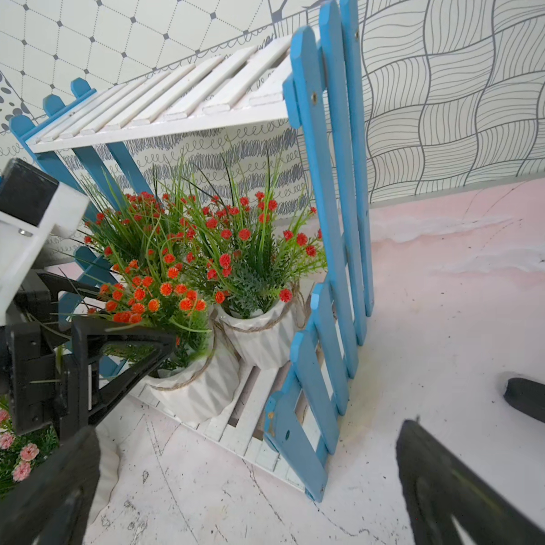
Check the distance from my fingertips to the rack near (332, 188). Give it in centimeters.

~14.2 cm

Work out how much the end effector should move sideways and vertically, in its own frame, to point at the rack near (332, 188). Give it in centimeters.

right 5.2 cm, up 4.5 cm

